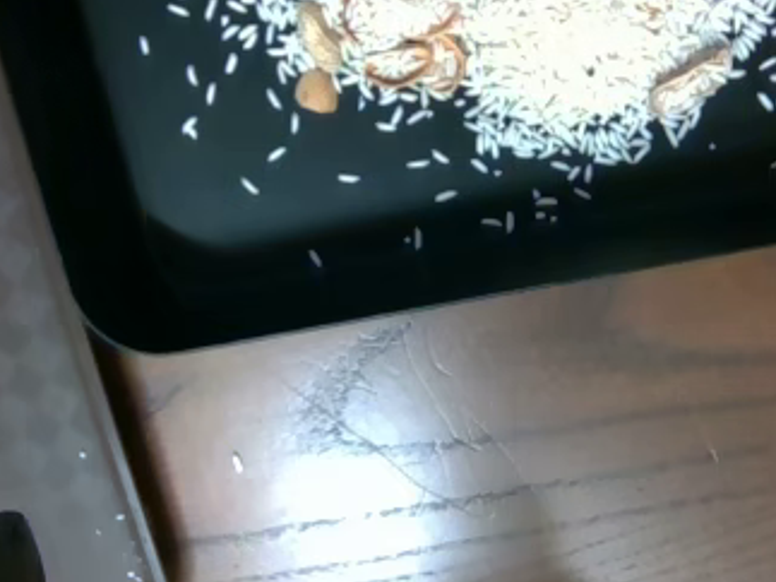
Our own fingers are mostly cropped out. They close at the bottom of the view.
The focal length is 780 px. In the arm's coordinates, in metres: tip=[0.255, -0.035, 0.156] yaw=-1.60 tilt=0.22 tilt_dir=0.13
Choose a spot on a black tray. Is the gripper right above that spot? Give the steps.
Black tray: pixel (193, 275)
Going straight down, the gripper lands at: (428, 312)
Gap right in the image ≈ -0.079 m
Gap up in the image ≈ 0.005 m
Image right, in the arm's axes = (cos(yaw), sin(yaw)) = (cos(-1.60), sin(-1.60)) = (-0.029, -1.000)
Image up, in the arm's axes = (-sin(yaw), cos(yaw)) = (1.000, -0.029)
Move = gap right × image right + gap up × image up = -0.079 × (-0.029, -1.000) + 0.005 × (1.000, -0.029) = (0.007, 0.079) m
New position = tip + move = (0.255, -0.035) + (0.007, 0.079) = (0.262, 0.044) m
Distance to move = √(0.007² + 0.079²) = 0.079 m
Lined up (within 0.02 m)? 0.079 ≥ 0.02, so no
